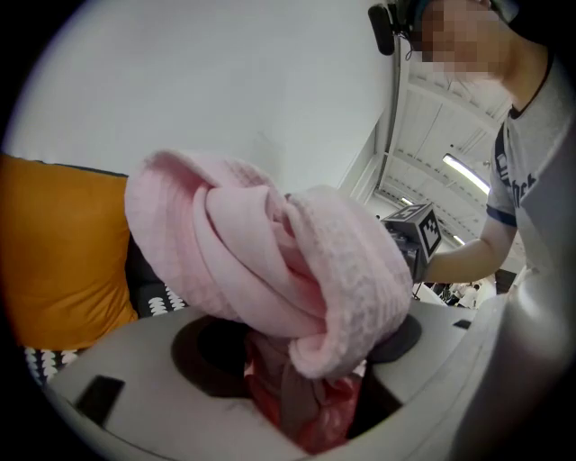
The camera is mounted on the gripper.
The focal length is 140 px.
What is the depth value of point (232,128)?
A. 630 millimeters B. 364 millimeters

B

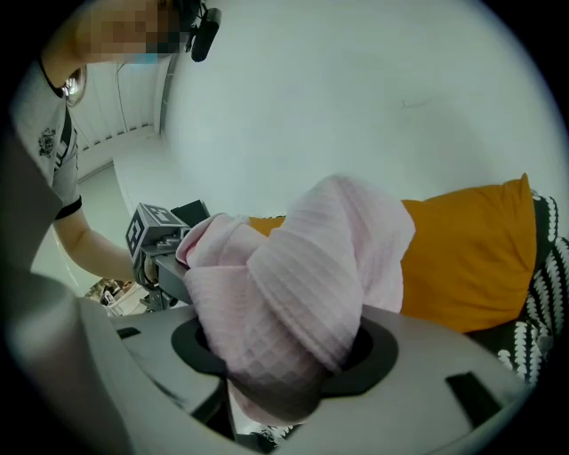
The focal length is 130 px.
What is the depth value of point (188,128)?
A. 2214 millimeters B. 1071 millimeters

B

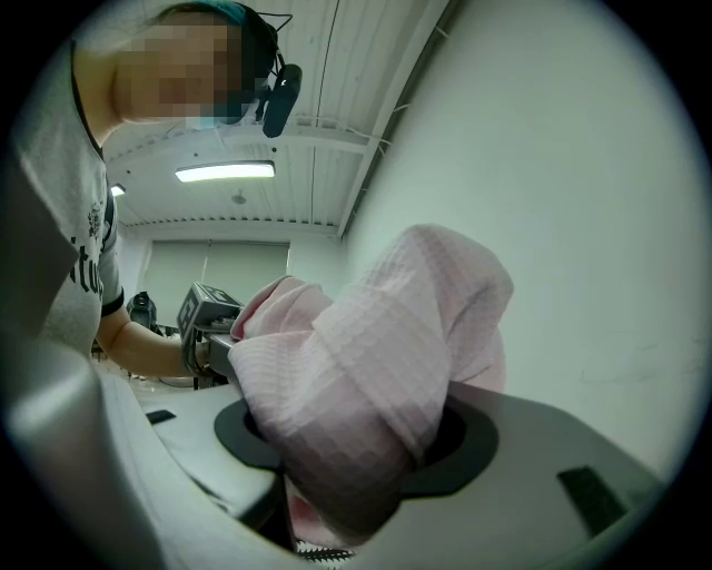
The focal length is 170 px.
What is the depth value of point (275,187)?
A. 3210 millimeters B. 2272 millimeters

B

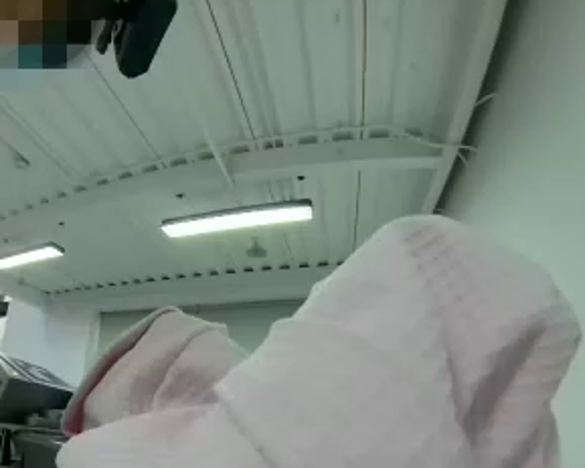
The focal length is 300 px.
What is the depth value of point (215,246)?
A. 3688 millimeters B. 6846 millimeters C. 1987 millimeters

A

